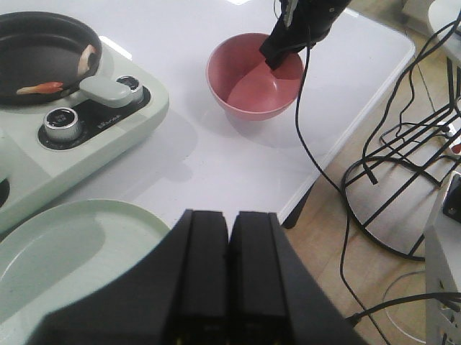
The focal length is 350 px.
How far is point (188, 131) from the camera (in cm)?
48.7
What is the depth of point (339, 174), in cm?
160.8
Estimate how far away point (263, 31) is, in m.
0.675
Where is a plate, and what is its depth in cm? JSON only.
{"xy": [77, 246], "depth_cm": 35.9}
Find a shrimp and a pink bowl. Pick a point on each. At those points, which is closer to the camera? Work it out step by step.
Shrimp: at (53, 86), depth ~ 38.3 cm
Pink bowl: at (255, 93), depth ~ 51.7 cm
Comparison: 38.3 < 51.7
Closer to the camera: shrimp
